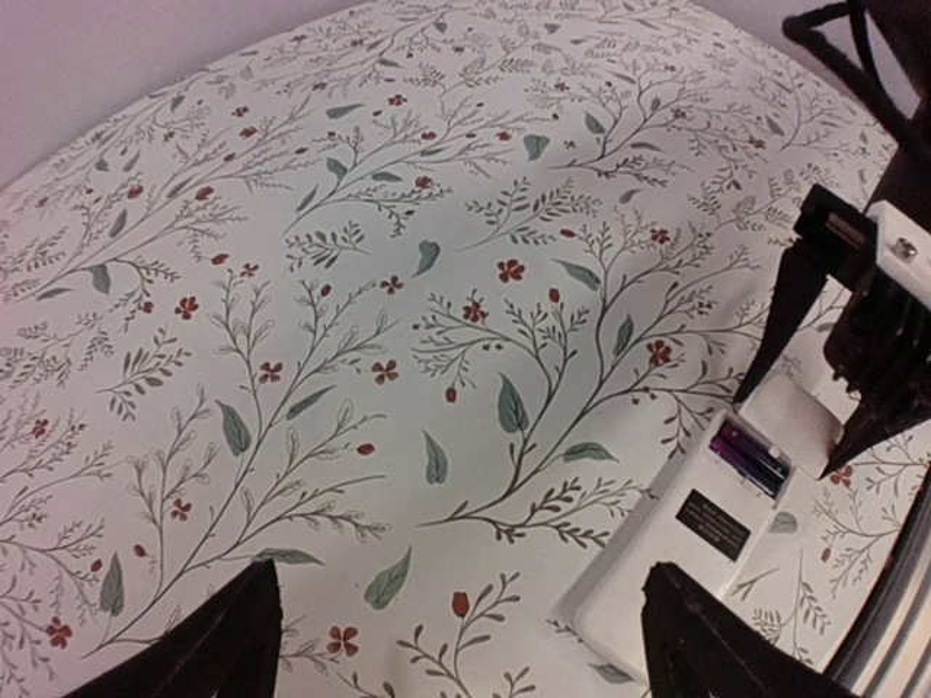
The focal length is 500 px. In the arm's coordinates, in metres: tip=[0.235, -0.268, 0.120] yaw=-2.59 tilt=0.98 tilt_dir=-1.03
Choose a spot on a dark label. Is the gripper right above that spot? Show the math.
Dark label: pixel (703, 516)
Going straight down, the gripper lands at: (460, 600)
Offset right in the image ≈ 0.108 m
Offset up in the image ≈ 0.028 m
Image right, in the arm's axes = (cos(yaw), sin(yaw)) = (cos(-2.59), sin(-2.59)) = (-0.852, -0.524)
Image up, in the arm's axes = (-sin(yaw), cos(yaw)) = (0.524, -0.852)
Move = offset right · image right + offset up · image up = 0.108 · (-0.852, -0.524) + 0.028 · (0.524, -0.852) = (-0.077, -0.080) m
Goal = tip + move = (0.235, -0.268) + (-0.077, -0.080) = (0.158, -0.348) m
Distance to move = √((-0.077)² + (-0.080)²) = 0.111 m
Lined up (within 0.02 m)? 0.111 ≥ 0.02, so no
